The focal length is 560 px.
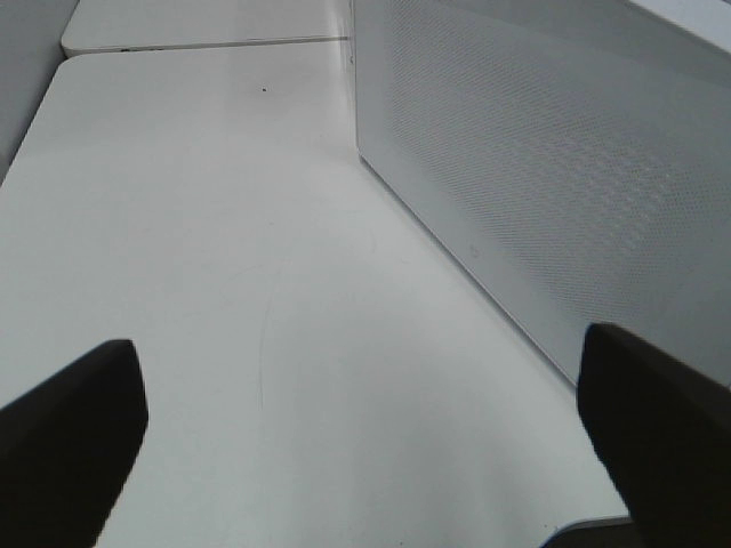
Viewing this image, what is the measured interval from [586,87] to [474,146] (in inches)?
4.10

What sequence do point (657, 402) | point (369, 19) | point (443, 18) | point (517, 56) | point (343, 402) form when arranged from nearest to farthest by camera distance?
point (657, 402) → point (517, 56) → point (443, 18) → point (343, 402) → point (369, 19)

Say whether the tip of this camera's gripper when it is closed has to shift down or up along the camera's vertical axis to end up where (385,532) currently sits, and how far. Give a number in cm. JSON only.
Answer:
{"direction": "down", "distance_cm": 13.2}

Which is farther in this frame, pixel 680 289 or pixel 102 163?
pixel 102 163

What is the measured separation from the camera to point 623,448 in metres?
0.106

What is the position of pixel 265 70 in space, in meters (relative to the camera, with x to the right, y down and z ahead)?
(-0.112, -0.204, 0.646)

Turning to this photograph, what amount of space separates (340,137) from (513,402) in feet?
1.015

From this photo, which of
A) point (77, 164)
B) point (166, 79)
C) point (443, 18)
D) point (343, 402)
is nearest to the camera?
point (443, 18)

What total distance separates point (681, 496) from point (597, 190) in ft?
0.724

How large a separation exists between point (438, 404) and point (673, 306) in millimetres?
162

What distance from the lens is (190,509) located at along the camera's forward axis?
33.7 centimetres

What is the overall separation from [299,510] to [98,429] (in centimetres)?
26.3

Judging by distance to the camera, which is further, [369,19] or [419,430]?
[369,19]

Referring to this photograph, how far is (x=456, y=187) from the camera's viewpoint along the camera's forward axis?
40.6cm

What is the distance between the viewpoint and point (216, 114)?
23.35 inches

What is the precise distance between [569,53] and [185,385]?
1.027 ft

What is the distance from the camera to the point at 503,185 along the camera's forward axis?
0.356m

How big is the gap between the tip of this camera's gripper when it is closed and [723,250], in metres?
0.195

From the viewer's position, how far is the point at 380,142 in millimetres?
485

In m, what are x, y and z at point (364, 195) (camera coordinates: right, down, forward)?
(0.001, -0.048, 0.508)

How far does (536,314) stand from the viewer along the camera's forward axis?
0.386 meters

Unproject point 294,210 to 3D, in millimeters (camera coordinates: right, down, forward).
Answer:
(-61, -34, 498)

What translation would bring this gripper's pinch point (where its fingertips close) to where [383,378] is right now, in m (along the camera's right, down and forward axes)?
(0.014, 0.058, 0.269)

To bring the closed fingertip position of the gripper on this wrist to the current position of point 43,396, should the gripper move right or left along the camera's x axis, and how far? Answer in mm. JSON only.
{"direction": "left", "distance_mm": 52}

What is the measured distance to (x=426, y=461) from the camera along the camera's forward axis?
1.156 ft

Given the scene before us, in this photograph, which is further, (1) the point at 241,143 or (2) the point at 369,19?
(1) the point at 241,143

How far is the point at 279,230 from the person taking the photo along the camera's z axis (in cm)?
48.3
